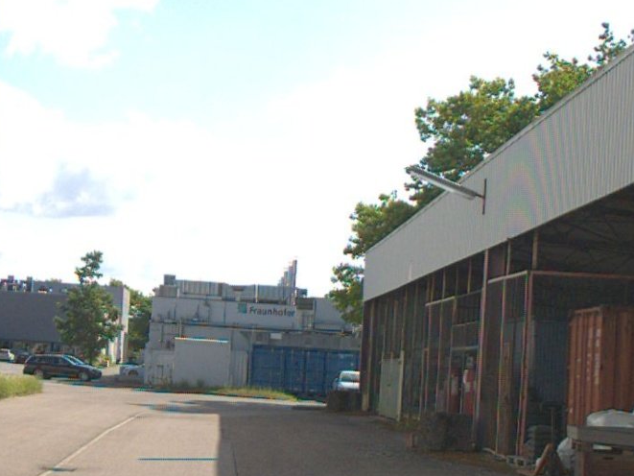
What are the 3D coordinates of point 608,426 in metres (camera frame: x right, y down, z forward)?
(3.96, 2.47, 21.83)

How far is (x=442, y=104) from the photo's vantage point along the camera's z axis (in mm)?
68774

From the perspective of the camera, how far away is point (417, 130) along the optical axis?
226 ft

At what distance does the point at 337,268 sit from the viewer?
6866 centimetres

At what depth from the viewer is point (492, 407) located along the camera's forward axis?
102 ft

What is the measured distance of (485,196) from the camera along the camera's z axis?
31780 mm

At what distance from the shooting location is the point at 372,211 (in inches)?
2688

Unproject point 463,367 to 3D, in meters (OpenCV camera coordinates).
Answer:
(3.28, 2.79, 35.64)

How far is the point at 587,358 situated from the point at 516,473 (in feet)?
9.23

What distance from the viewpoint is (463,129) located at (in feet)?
214

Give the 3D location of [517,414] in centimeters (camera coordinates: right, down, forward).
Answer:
(381, 323, 3039)

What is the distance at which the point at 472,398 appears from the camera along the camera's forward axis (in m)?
36.8

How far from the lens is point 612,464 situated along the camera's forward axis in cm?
2095
